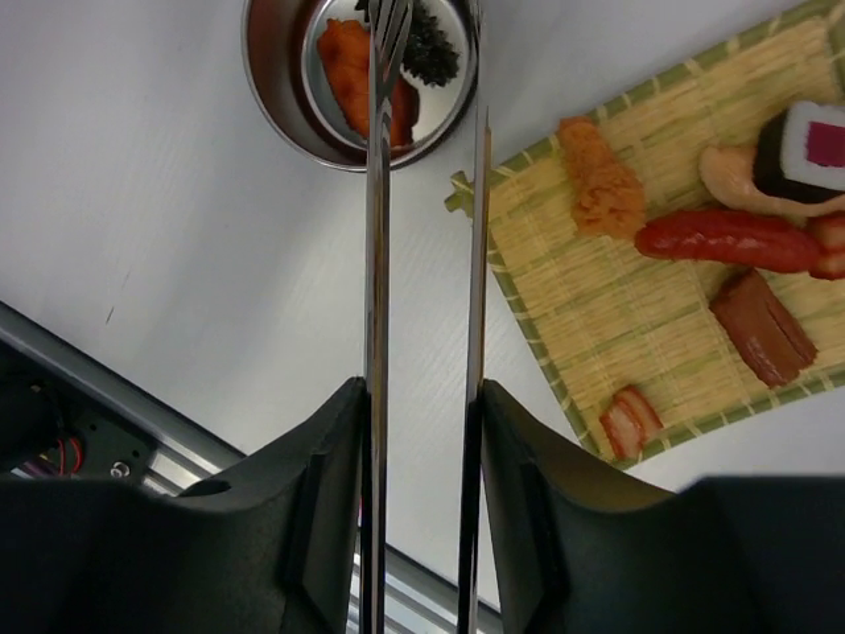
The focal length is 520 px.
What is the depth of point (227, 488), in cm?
7.2
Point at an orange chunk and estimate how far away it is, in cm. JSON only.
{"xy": [346, 60], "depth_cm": 28.7}
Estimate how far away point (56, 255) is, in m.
0.38
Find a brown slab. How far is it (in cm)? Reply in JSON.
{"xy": [765, 324], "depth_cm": 29.5}
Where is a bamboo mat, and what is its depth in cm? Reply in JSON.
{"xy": [594, 304], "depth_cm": 32.2}
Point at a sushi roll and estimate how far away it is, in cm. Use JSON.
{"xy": [808, 147], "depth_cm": 25.0}
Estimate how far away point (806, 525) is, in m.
0.03
